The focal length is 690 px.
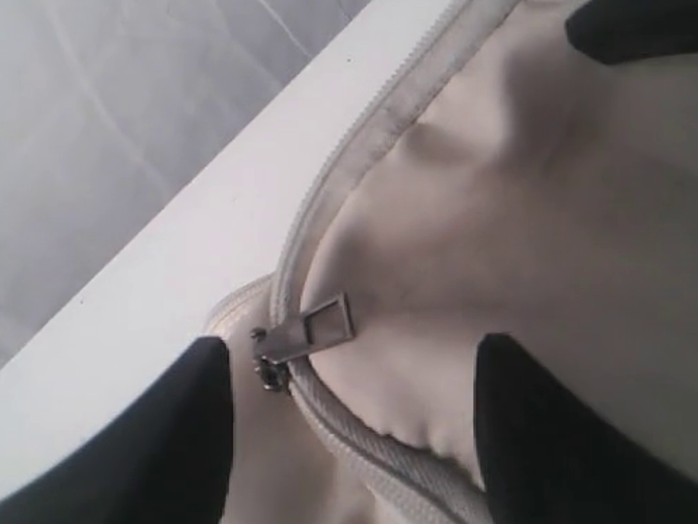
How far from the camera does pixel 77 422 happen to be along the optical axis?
424 millimetres

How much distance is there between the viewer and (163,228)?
0.459 m

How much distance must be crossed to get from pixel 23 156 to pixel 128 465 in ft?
1.509

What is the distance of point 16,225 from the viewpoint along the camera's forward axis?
0.510 metres

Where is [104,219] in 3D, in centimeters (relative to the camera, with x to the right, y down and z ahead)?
(-19.4, -3.4, 54.8)

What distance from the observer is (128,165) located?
0.529m

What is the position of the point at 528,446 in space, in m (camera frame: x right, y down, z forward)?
(0.023, 0.023, 0.092)

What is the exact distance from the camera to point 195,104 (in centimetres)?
52.7

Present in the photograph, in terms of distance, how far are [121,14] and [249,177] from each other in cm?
14.5

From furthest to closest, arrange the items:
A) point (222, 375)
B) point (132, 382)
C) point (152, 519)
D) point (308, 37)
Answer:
point (308, 37)
point (132, 382)
point (222, 375)
point (152, 519)

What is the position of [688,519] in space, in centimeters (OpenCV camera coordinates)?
(3.2, 2.4, 6.9)

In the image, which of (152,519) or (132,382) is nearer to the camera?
(152,519)

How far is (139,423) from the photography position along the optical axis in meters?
0.090

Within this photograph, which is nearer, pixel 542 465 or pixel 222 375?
pixel 542 465

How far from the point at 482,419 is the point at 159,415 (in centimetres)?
5.3

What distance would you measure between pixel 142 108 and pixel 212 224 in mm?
131

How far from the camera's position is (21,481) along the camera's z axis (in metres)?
0.424

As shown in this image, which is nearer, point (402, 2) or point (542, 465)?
point (542, 465)

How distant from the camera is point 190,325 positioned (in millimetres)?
411

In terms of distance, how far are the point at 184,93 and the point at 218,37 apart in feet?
0.164

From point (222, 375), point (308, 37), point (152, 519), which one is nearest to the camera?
point (152, 519)

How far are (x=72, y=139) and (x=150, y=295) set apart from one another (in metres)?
0.144

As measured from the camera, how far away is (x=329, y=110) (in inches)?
17.04
